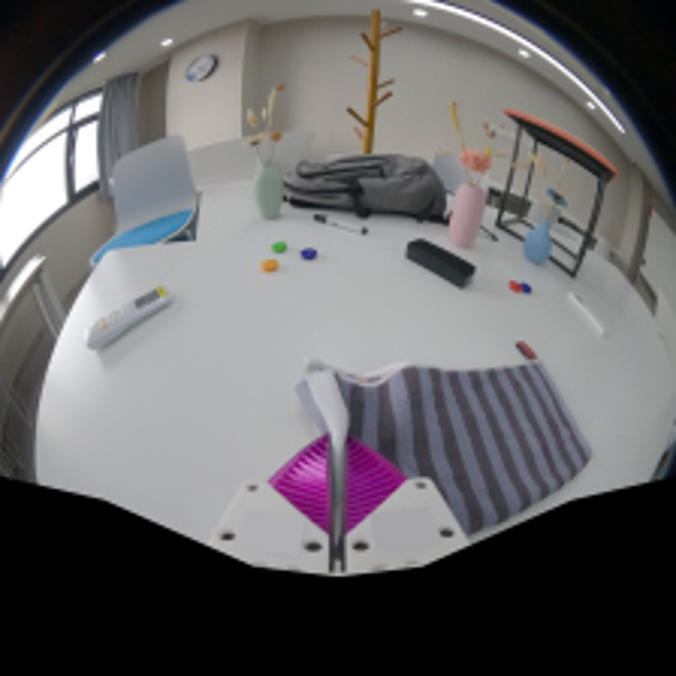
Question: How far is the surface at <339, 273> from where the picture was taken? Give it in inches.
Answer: Roughly 16.7 inches

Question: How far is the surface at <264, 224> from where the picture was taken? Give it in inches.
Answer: Roughly 22.8 inches

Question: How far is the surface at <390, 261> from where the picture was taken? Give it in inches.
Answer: Roughly 18.4 inches

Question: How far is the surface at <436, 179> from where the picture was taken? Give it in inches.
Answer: Roughly 23.2 inches

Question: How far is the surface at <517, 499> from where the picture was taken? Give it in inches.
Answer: Roughly 6.1 inches

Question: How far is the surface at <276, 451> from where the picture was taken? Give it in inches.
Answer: Roughly 8.4 inches

